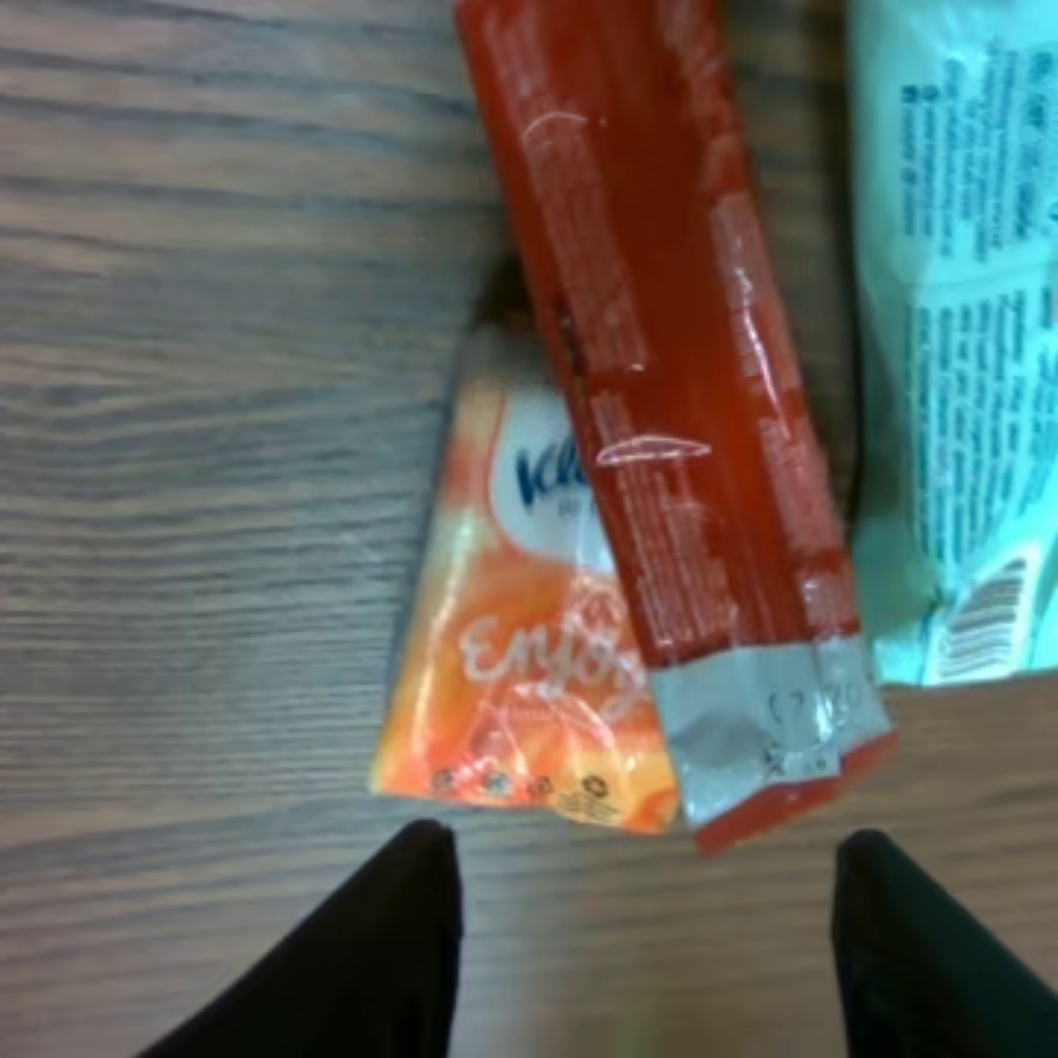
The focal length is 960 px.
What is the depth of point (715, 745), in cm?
11.4
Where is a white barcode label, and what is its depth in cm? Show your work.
Pixel: (980, 636)
Endpoints: (947, 620), (1027, 620)
Apparent span = 1027 - 947 = 80 px
Actual span: about 1.3 cm
Distance from the camera = focal length * actual span / apparent span = 960 * 1.3 / 80 = 15.6 cm
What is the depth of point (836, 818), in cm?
20.6
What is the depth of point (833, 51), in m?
0.123
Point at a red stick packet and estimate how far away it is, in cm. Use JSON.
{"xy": [601, 74], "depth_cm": 9.9}
